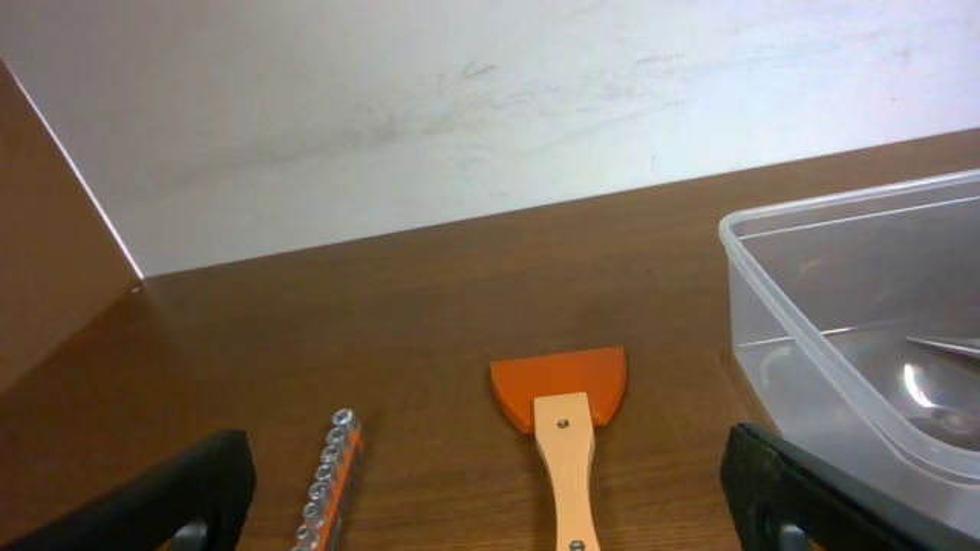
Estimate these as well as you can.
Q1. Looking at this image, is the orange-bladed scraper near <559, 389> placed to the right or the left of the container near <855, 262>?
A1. left

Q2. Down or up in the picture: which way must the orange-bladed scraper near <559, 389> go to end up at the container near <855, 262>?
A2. up

